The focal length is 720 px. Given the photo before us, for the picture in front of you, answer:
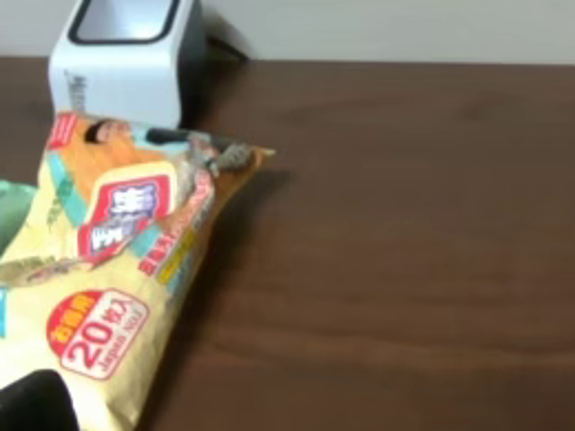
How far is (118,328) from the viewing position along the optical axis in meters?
0.31

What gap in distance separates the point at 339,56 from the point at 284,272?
292 millimetres

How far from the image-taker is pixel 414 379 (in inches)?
12.64

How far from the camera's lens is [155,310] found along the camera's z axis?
327 mm

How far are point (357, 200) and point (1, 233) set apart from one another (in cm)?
19.5

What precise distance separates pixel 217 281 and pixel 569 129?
271mm

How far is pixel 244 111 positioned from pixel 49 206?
190mm

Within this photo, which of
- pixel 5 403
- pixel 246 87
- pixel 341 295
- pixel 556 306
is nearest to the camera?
pixel 5 403

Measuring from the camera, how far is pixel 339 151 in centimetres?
49.4

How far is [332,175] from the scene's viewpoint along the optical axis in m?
0.47

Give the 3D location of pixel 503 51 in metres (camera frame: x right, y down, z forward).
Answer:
(0.184, -0.140, 0.588)

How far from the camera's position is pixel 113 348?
1.008 feet

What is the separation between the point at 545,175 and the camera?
0.44m

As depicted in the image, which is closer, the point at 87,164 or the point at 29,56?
the point at 87,164

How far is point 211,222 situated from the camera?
375 mm

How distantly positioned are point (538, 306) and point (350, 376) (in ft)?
0.33

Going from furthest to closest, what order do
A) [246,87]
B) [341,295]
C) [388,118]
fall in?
1. [246,87]
2. [388,118]
3. [341,295]

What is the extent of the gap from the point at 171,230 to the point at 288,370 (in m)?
0.09

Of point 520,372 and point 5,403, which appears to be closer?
point 5,403

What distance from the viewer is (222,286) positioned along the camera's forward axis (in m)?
0.39

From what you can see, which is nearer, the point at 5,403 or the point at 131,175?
the point at 5,403

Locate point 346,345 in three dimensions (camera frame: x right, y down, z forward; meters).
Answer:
(0.029, 0.061, 0.344)

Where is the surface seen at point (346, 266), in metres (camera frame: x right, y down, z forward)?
(0.033, 0.027, 0.393)
